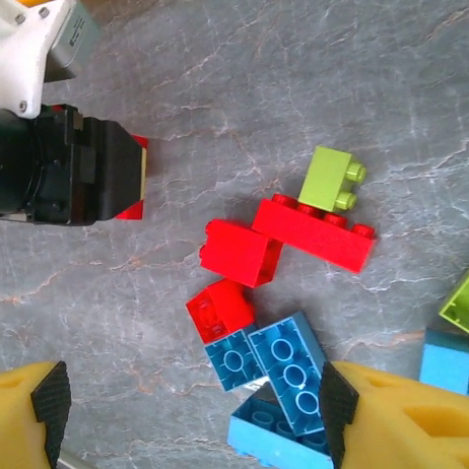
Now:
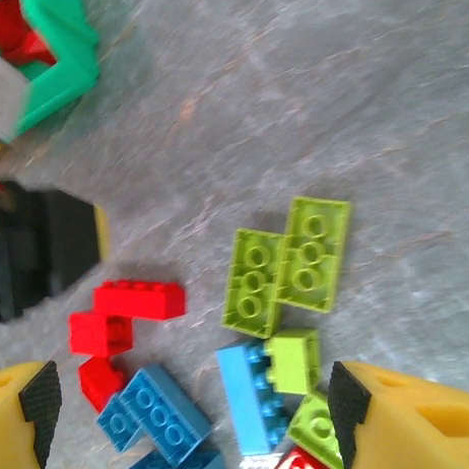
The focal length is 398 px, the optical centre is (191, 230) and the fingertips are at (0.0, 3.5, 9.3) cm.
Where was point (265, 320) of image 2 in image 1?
out of view
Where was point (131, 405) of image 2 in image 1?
[259, 349]
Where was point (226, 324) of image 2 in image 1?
[445, 315]
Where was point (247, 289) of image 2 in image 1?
out of view
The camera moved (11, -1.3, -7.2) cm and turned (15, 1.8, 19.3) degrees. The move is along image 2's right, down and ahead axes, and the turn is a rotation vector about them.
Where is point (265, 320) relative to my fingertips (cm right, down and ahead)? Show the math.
Same point in image 1: out of view, so can't triangulate
Estimated depth ~ 25.2 cm
Right of the camera = (x - centre x) * depth / focal length = (265 - 191) * 25.2 / 398 = 4.7 cm
Down from the camera = (y - centre y) * depth / focal length = (320 - 230) * 25.2 / 398 = 5.7 cm
From the fingertips = (right, down, depth) - fingertips = (4.7, 5.7, 25.2) - (0.0, 3.5, 9.3) = (4.7, 2.2, 15.9) cm
Would the fingertips close on that exact spot? no
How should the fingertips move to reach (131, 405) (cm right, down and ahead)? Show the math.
Same point in image 1: (259, 349)
Lens distortion: small
Corrected for the turn = (259, 349) rotated by (-15, -1.8, -19.3) degrees = (311, 440)
Parallax in x = 311 - 131 = 180 px
Pixels from centre = 311 - 191 = 120 px
Depth = (focal length * move right - pixels from centre * move ahead) / parallax = (398 * 11 - 120 * (-7.2)) / 180 = (4378 - (-864)) / 180 = 5242 / 180 = 29.1 cm
Right of the camera ~ -4.5 cm
Down from the camera ~ 12.9 cm
From the fingertips = (right, down, depth) - fingertips = (-4.5, 12.9, 29.1) - (0.0, 3.5, 9.3) = (-4.5, 9.4, 19.8) cm
Would the fingertips close on that exact spot? no
